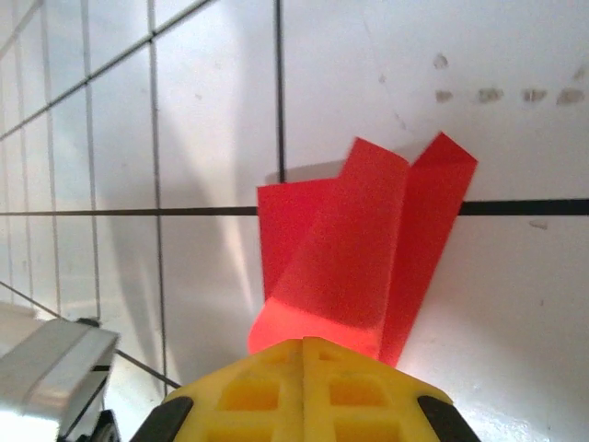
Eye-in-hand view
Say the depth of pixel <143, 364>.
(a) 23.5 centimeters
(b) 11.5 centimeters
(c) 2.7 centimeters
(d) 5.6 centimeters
a
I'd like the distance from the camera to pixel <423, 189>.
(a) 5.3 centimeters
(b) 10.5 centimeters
b
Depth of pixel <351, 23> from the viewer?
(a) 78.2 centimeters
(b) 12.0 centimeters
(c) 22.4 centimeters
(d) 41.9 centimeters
b
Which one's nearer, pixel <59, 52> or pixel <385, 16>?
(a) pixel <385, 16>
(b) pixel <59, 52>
a
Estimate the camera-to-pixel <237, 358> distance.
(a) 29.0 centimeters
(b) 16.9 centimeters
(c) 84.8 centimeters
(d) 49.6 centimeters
b
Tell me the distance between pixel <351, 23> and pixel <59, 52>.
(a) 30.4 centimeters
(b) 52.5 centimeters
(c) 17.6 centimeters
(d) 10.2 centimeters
a
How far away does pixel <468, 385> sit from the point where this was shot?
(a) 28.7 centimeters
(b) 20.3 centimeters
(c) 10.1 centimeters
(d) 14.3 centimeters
c
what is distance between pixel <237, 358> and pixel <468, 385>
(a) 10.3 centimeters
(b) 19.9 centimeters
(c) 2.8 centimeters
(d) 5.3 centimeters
a
